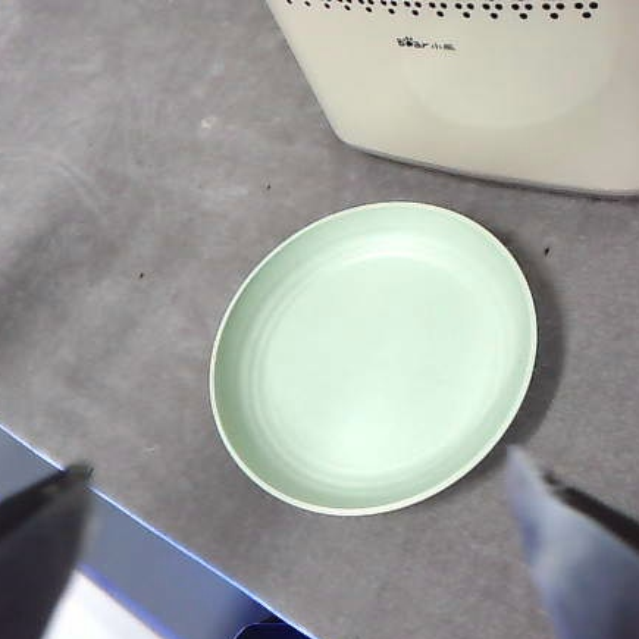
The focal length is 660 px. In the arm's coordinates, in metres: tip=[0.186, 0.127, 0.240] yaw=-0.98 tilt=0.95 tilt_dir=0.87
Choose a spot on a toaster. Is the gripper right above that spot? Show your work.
Toaster: at (607, 96)
Spot straight below the gripper: (474, 633)
Error right in the picture ≈ 0.103 m
Error up in the picture ≈ 0.215 m
Picture right, in the arm's axes = (cos(yaw), sin(yaw)) = (cos(-0.98), sin(-0.98)) = (0.557, -0.830)
Picture up, in the arm's axes = (-sin(yaw), cos(yaw)) = (0.830, 0.557)
Move = error right × picture right + error up × picture up = 0.103 × (0.557, -0.830) + 0.215 × (0.830, 0.557) = (0.236, 0.034) m
New position = tip + move = (0.186, 0.127) + (0.236, 0.034) = (0.422, 0.161) m
Distance to move = √(0.236² + 0.034²) = 0.238 m
Lined up (within 0.02 m)? 0.238 ≥ 0.02, so no
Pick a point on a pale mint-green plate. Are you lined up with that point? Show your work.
Pale mint-green plate: at (375, 345)
Spot straight below the gripper: (474, 633)
Error right in the picture ≈ -0.037 m
Error up in the picture ≈ 0.163 m
Picture right, in the arm's axes = (cos(yaw), sin(yaw)) = (cos(-0.98), sin(-0.98)) = (0.557, -0.830)
Picture up, in the arm's axes = (-sin(yaw), cos(yaw)) = (0.830, 0.557)
Move = error right × picture right + error up × picture up = -0.037 × (0.557, -0.830) + 0.163 × (0.830, 0.557) = (0.115, 0.122) m
New position = tip + move = (0.186, 0.127) + (0.115, 0.122) = (0.301, 0.249) m
Distance to move = √(0.115² + 0.122²) = 0.168 m
Lined up (within 0.02 m)? 0.168 ≥ 0.02, so no
